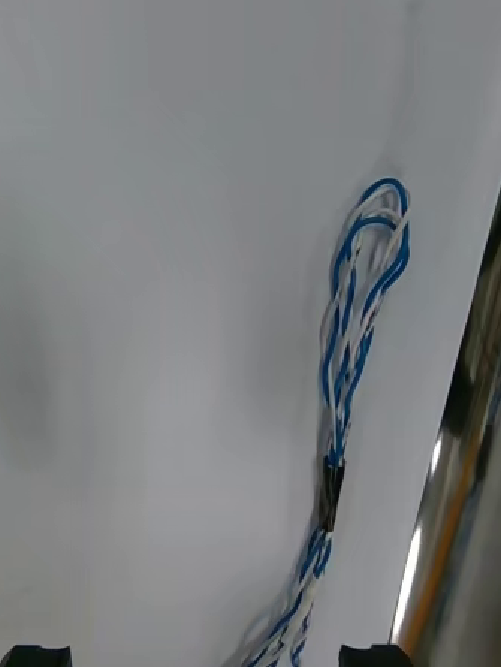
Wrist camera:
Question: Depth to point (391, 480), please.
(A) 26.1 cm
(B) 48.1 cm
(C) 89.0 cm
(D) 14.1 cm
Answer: (D) 14.1 cm

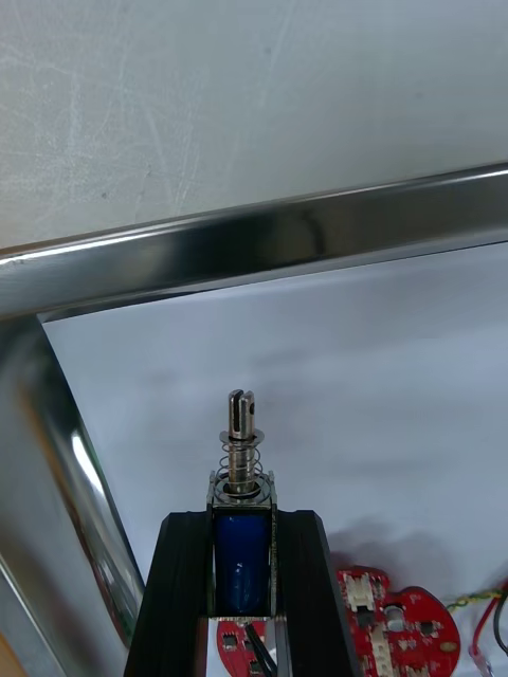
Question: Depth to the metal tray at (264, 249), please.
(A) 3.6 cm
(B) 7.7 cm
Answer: (B) 7.7 cm

